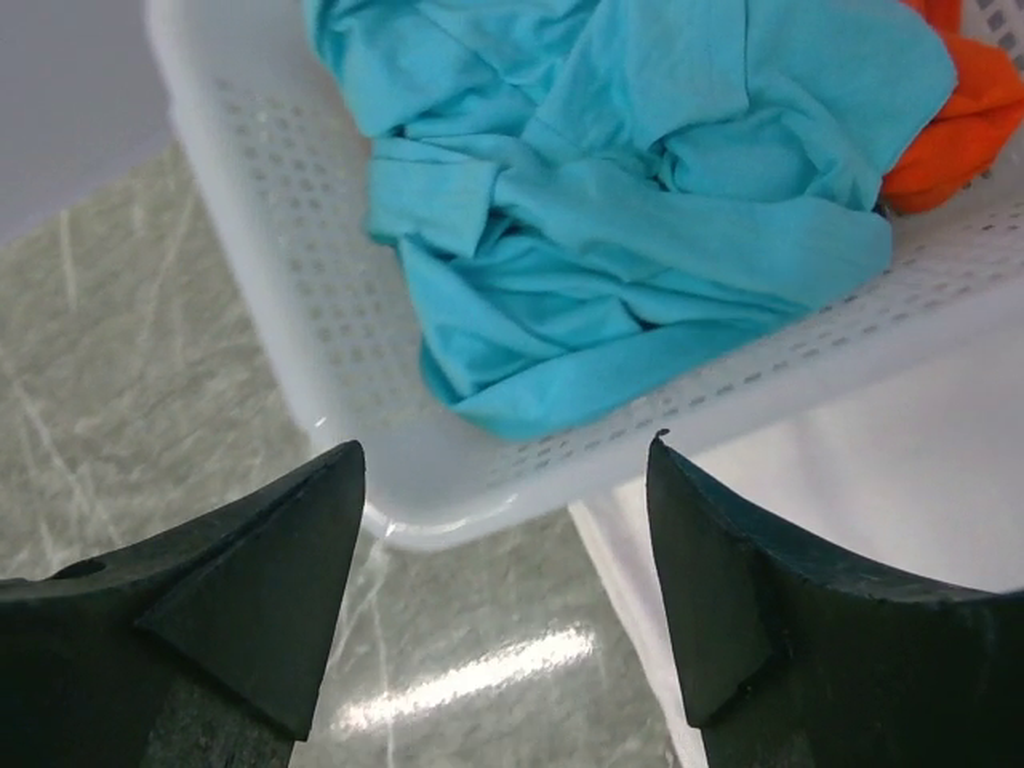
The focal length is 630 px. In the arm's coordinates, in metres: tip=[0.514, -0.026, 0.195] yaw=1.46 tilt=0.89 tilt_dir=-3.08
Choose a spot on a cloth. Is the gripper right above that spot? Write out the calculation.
Cloth: pixel (620, 188)
Spot straight below the gripper: (572, 424)
Offset right in the picture ≈ 0.020 m
Offset up in the picture ≈ 0.091 m
Picture right, in the arm's axes = (cos(yaw), sin(yaw)) = (cos(1.46), sin(1.46)) = (0.111, 0.994)
Picture up, in the arm's axes = (-sin(yaw), cos(yaw)) = (-0.994, 0.111)
Move = offset right × picture right + offset up × picture up = 0.020 × (0.111, 0.994) + 0.091 × (-0.994, 0.111) = (-0.088, 0.030) m
New position = tip + move = (0.514, -0.026) + (-0.088, 0.030) = (0.426, 0.004) m
Length of the move = √((-0.088)² + 0.030²) = 0.093 m
Lined up (within 0.02 m)? 0.093 ≥ 0.02, so no
